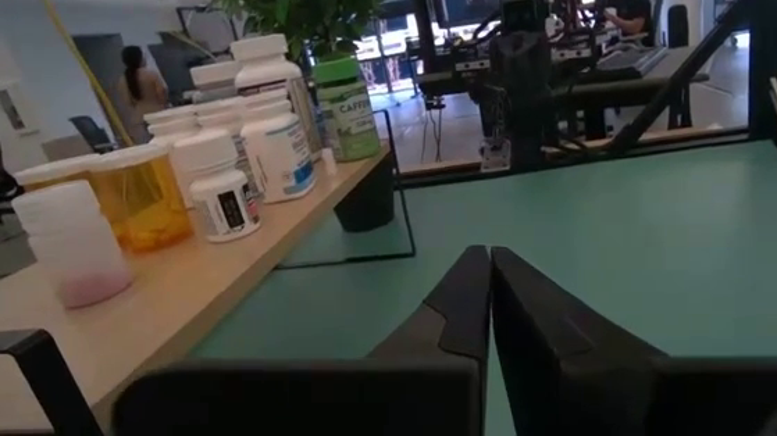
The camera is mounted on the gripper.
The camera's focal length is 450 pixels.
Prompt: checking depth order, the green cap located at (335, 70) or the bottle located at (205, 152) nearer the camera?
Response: The nearer to the camera, of the green cap located at (335, 70) and the bottle located at (205, 152), is the bottle.

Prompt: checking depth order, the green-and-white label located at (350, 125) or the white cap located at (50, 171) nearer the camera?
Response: The nearer to the camera, of the green-and-white label located at (350, 125) and the white cap located at (50, 171), is the white cap.

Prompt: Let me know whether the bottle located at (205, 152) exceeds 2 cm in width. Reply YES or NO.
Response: YES

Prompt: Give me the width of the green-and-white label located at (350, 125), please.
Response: The width of the green-and-white label located at (350, 125) is 5 cm.

